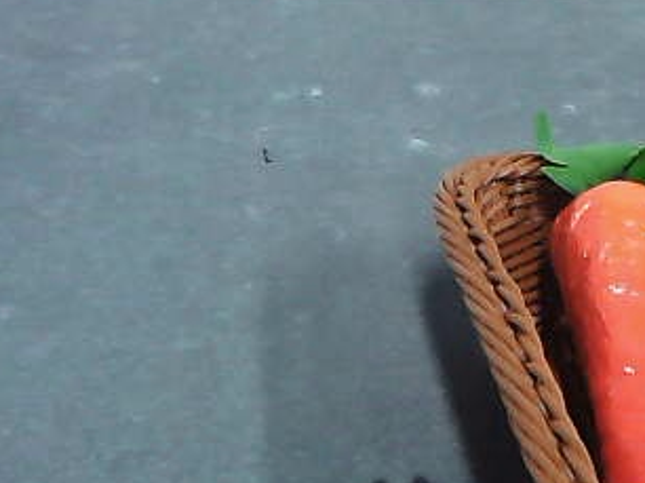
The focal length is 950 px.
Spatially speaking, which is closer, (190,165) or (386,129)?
(190,165)

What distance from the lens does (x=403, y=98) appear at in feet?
1.81

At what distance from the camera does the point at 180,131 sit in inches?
19.89

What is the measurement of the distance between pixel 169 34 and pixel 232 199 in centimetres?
22.6

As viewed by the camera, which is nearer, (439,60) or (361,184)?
(361,184)

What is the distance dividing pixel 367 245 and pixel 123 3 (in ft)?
1.16

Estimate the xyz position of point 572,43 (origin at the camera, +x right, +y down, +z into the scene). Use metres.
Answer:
(0.167, -0.133, 0.632)

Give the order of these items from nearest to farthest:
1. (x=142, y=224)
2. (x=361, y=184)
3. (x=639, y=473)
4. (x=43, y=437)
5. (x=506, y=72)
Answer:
(x=639, y=473) < (x=43, y=437) < (x=142, y=224) < (x=361, y=184) < (x=506, y=72)

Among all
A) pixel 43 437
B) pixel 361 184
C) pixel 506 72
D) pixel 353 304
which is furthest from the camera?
pixel 506 72

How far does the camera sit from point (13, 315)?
1.202 ft

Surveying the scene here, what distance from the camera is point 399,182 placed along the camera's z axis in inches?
18.14

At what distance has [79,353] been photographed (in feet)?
1.14

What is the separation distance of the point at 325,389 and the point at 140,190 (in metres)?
0.16

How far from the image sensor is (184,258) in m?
0.40

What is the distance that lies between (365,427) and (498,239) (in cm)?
7.8

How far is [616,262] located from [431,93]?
288 millimetres

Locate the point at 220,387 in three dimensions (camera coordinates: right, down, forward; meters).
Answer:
(-0.035, 0.050, 0.332)

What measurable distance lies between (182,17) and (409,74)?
0.17m

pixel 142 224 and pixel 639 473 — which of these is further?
pixel 142 224

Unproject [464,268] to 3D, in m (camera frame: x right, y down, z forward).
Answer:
(0.041, 0.008, 0.275)

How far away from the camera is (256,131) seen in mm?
507

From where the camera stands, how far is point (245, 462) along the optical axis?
30.0cm

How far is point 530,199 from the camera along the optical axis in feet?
1.09
